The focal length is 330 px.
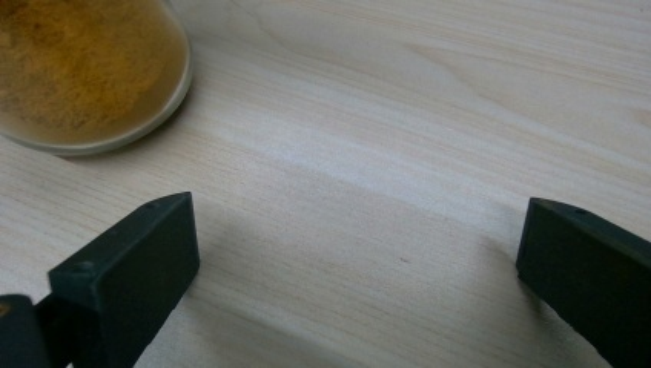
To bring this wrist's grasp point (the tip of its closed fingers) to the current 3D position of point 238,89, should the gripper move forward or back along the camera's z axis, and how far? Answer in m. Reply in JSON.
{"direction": "forward", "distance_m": 0.037}

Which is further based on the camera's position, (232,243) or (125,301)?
(232,243)

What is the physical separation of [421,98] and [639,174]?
8.8 cm

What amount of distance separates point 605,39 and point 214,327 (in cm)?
21.8

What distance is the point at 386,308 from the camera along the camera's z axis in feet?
0.352

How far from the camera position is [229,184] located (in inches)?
5.03

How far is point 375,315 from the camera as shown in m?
0.106

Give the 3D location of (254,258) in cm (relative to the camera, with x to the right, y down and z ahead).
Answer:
(-2.4, 2.6, 11.4)

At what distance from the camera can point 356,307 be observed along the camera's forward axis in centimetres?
10.7

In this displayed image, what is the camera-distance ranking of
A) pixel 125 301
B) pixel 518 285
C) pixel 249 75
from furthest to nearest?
1. pixel 249 75
2. pixel 518 285
3. pixel 125 301

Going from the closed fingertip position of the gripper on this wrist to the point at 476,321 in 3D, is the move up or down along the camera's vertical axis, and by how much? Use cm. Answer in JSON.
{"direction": "down", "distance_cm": 3.7}

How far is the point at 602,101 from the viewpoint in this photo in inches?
5.74

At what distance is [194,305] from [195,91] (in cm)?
9.2

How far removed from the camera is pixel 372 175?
0.129 meters

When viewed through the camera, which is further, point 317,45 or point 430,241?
point 317,45

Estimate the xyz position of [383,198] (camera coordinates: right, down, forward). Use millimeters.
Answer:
(22, 6, 125)

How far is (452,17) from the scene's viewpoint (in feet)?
0.556

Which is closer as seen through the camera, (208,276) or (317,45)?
(208,276)

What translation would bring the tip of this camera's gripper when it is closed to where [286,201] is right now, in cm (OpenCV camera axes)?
(-2.3, 0.0, 1.1)

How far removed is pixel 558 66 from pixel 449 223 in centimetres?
10.1

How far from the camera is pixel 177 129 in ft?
0.454

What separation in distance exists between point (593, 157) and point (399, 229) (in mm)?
86

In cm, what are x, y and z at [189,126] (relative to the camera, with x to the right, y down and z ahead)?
(-5.7, -2.4, 13.9)

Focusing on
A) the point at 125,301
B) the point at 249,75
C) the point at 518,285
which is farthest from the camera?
the point at 249,75

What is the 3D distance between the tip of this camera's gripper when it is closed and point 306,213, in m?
0.019

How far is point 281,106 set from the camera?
0.145 metres

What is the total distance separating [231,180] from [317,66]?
6.8 cm
